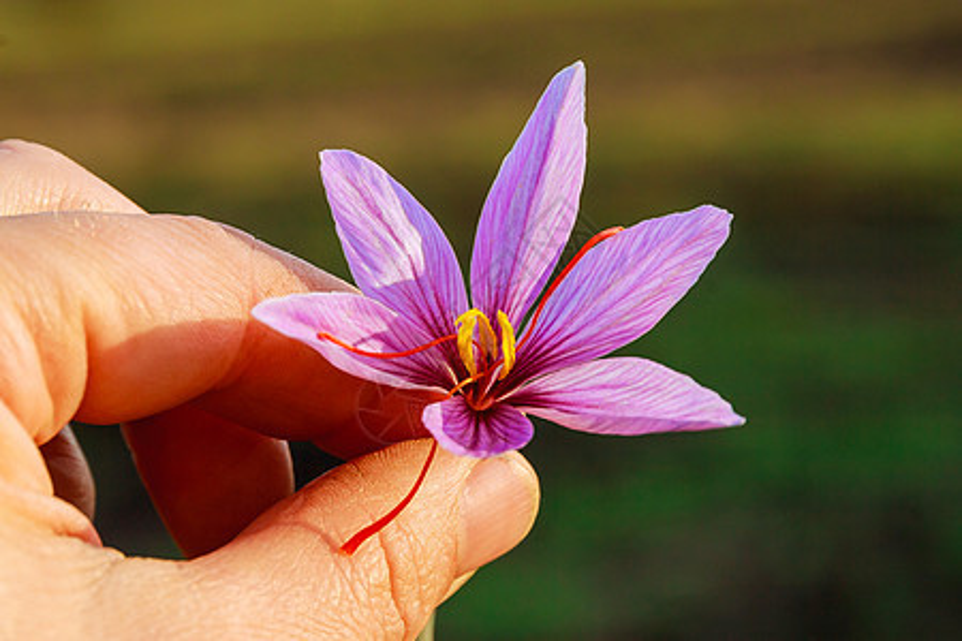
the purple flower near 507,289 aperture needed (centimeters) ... 6.3
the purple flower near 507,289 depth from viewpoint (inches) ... 8.2
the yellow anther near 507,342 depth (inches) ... 7.9
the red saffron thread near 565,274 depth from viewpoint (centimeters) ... 20.4
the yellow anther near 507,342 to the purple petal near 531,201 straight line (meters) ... 0.019
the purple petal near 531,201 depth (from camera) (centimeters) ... 20.3
